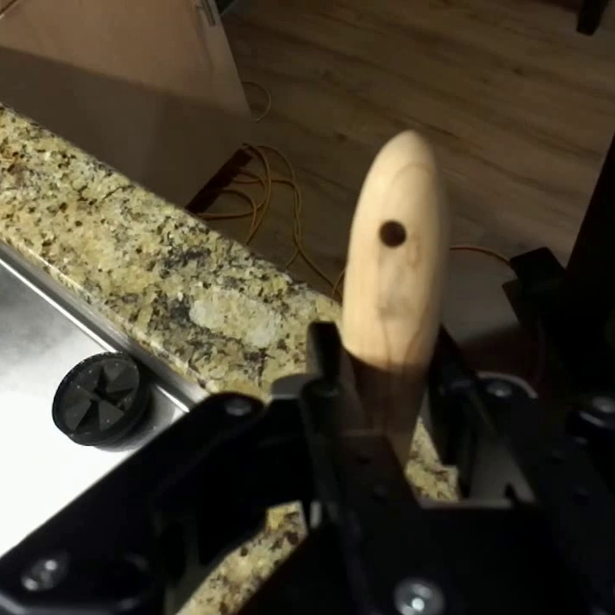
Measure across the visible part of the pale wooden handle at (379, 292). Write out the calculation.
True span ≈ 2.2 cm
Endpoints: (344, 288), (442, 300)
Apparent span = √((442 - 344)² + (300 - 288)²) = 99 px
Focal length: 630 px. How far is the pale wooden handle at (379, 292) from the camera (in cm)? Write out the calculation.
Distance = focal length × true span / apparent span = 630 × 2.2 / 99 = 14.0 cm
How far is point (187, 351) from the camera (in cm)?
38.6
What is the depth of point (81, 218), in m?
0.455
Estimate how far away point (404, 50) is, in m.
1.593
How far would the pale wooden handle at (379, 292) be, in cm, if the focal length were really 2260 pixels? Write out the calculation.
Distance = focal length × true span / apparent span = 2260 × 2.2 / 99 = 50.2 cm
